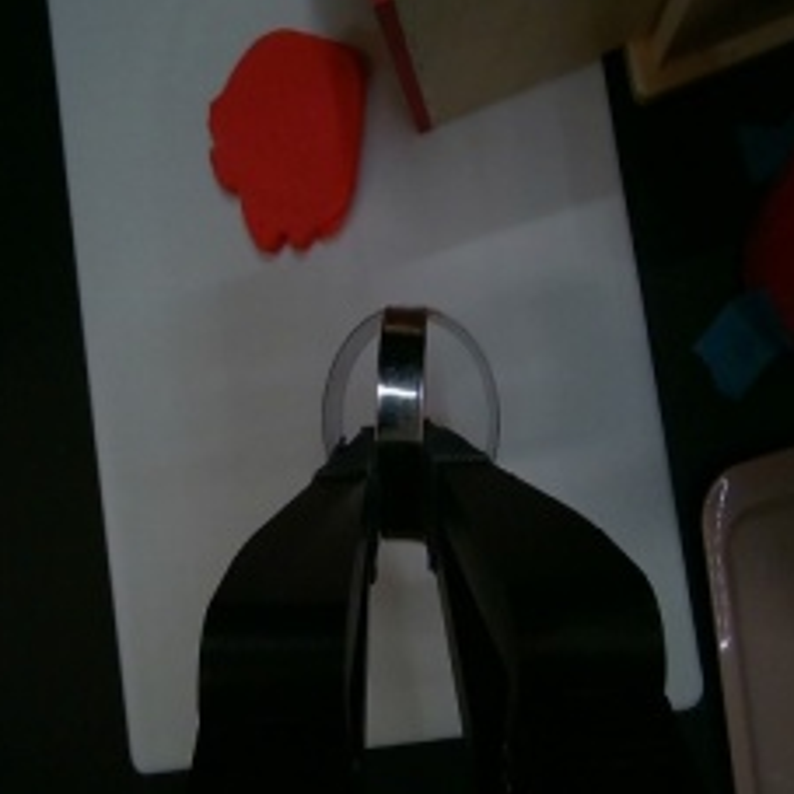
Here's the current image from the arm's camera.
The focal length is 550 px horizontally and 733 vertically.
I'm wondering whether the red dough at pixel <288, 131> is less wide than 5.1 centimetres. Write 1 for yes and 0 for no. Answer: 0
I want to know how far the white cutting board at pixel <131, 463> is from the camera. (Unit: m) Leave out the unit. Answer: 0.252
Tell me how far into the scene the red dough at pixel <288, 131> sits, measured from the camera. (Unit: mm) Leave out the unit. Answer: 236
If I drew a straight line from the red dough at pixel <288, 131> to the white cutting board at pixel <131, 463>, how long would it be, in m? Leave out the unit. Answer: 0.134
